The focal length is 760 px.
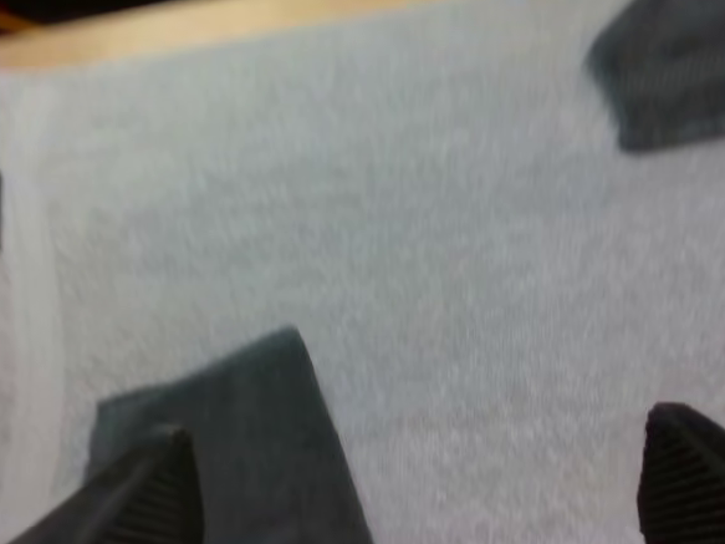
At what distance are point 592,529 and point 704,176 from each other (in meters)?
0.28

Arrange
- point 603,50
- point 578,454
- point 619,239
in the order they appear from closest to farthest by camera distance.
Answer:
point 578,454, point 619,239, point 603,50

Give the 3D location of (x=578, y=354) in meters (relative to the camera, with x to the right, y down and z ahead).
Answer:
(0.139, 0.053, 0.484)

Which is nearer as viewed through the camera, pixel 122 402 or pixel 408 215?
pixel 122 402

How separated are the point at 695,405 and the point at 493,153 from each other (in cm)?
23.3

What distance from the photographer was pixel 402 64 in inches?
25.07

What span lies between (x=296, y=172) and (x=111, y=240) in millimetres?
146

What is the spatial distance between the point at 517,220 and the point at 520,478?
0.617 feet

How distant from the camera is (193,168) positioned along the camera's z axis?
59.8 centimetres

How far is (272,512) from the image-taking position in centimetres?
43.1

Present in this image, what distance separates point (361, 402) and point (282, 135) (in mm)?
239

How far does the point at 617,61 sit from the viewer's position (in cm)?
60.1

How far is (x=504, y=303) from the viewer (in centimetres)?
51.0

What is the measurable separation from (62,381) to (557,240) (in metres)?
0.35

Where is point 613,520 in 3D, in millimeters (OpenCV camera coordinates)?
(142, 141, 427)

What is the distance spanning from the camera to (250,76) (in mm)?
646

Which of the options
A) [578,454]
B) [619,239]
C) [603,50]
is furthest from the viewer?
[603,50]

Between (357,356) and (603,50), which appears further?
(603,50)

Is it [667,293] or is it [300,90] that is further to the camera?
[300,90]

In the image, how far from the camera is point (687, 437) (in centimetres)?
8.9

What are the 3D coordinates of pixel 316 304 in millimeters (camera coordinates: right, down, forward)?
(-32, 22, 523)

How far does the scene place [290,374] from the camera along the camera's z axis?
0.47 meters

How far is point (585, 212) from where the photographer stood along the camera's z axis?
0.54 metres
